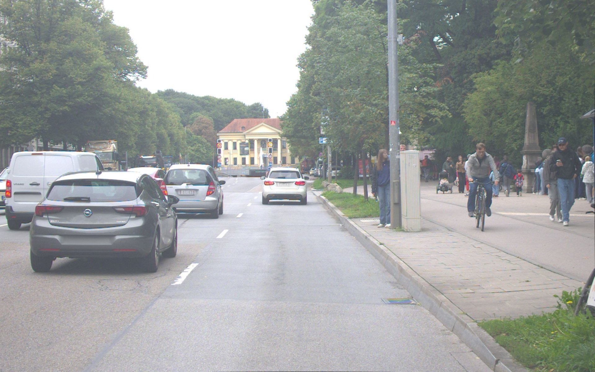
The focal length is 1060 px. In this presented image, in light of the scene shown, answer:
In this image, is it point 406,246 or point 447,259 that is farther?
point 406,246

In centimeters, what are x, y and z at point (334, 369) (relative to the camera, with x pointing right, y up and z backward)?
(29, -140, -796)

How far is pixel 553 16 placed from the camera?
8598 millimetres

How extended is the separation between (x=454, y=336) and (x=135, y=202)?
19.0 feet

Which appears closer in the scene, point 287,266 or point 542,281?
point 542,281

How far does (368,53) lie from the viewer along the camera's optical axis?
29.0 meters

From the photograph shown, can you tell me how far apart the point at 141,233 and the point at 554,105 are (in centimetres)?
3667

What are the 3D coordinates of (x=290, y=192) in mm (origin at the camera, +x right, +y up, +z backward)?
(-196, -395, -40993)

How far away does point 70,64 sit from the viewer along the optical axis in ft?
261

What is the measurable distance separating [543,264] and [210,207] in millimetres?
16894

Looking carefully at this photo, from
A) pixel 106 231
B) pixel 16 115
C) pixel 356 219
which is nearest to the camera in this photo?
pixel 106 231

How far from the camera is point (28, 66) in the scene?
7974cm

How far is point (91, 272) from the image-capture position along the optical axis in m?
14.6

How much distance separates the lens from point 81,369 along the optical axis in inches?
308

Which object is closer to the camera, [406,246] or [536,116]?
[406,246]

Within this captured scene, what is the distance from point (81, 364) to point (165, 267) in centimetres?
764

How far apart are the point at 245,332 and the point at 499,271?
5.05 meters

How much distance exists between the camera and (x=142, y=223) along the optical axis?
14.0m

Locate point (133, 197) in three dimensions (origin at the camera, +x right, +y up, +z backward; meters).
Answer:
(-2.15, -0.20, -14.11)

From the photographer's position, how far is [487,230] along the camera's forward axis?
20520 mm

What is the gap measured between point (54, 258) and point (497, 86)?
3799 centimetres

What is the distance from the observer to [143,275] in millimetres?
14487

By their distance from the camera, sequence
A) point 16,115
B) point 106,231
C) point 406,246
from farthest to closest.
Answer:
point 16,115 > point 406,246 > point 106,231
